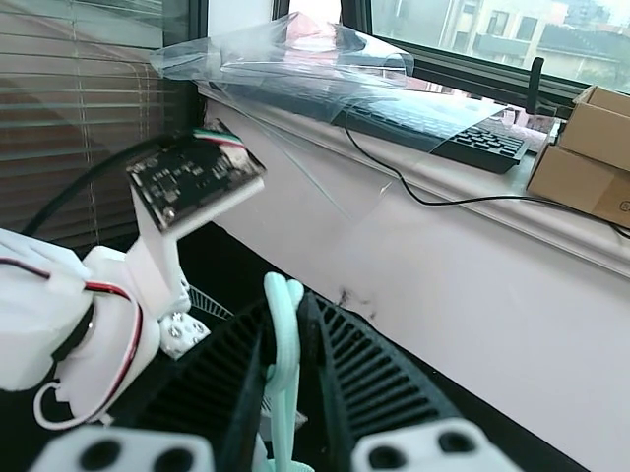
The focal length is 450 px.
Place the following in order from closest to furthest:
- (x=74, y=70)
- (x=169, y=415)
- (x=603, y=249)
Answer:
(x=169, y=415)
(x=603, y=249)
(x=74, y=70)

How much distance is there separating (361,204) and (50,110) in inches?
15.76

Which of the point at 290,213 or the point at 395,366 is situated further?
the point at 290,213

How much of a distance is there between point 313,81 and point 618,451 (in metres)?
0.531

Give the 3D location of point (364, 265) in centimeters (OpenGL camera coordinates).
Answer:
(6.6, -4.5, -57.9)

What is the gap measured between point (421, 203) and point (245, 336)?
1.381 feet

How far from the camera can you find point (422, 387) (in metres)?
0.093

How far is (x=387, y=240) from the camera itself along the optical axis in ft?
1.789

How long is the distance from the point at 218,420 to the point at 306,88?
52.0cm

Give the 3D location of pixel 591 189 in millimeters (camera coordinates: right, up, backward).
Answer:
(232, 35, -374)

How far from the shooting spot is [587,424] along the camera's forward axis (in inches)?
18.34

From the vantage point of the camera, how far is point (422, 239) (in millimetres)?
516

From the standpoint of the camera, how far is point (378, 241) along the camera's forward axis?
1.814ft

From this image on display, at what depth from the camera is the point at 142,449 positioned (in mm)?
73

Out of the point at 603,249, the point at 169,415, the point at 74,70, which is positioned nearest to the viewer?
the point at 169,415

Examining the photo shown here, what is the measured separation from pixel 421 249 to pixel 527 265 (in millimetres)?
114

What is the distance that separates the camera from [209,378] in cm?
9.7

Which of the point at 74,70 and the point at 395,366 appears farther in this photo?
the point at 74,70

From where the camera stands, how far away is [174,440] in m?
0.076

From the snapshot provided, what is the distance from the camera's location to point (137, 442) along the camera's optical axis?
0.244 ft

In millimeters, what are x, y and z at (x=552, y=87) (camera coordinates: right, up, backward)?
(318, 192, -595)

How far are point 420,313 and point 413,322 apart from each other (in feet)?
0.061
